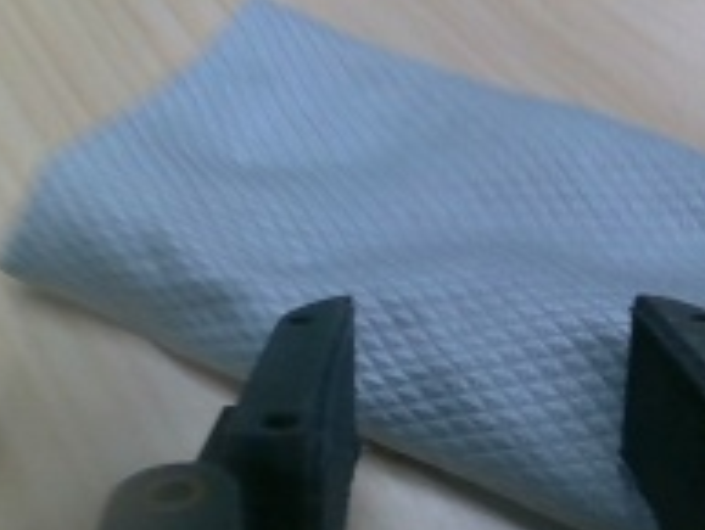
| farther of the cloth at column 436, row 261 and pixel column 129, row 528 | The cloth at column 436, row 261 |
| depth gap pixel column 162, row 27 vs pixel column 367, row 381 | 7.7 cm |
| farther from lens, pixel column 670, row 1 or pixel column 348, row 195 | Pixel column 670, row 1 |
| viewer distance to pixel column 626, row 53 | 16.6 cm |
| pixel column 531, row 352 observed depth | 10.0 cm |
| Euclidean distance pixel column 626, row 53 to the cloth at column 436, row 261 | 7.9 cm |
